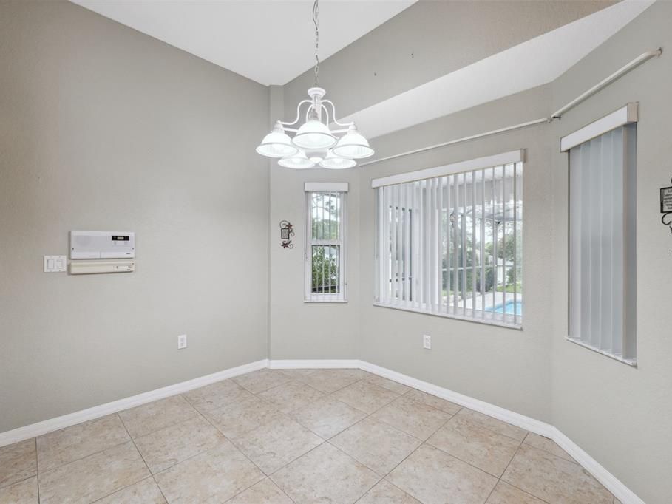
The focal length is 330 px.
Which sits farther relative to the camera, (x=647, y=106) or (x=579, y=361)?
(x=579, y=361)

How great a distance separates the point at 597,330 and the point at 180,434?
9.43 feet

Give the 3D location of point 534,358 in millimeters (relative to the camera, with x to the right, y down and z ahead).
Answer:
(1479, 792, 2468)

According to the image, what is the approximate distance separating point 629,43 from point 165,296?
3.68 metres

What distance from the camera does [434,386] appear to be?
3.05 metres

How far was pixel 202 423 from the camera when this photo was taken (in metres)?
2.51

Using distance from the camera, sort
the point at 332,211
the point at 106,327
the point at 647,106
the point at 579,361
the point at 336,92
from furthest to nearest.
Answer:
the point at 332,211 → the point at 336,92 → the point at 106,327 → the point at 579,361 → the point at 647,106

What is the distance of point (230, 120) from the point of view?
3.39m

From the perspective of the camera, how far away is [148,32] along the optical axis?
2.82 metres

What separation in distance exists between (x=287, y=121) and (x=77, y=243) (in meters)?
2.32

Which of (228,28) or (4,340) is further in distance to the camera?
(228,28)

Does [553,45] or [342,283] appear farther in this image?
[342,283]

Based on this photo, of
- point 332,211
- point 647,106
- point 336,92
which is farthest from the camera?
point 332,211

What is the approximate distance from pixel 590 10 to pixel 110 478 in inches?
145

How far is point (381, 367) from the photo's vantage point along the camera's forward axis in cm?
349

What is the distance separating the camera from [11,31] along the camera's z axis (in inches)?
86.2

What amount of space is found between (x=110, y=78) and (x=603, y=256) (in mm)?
3792

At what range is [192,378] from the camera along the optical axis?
3.13 meters

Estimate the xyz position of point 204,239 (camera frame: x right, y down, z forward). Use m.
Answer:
(-1.30, -0.12, 3.21)

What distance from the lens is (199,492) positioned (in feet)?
5.87

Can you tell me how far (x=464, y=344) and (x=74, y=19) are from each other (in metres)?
4.03

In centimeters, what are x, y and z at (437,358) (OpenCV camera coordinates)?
(93, 98, 302)

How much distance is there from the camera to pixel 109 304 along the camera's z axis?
2635 mm
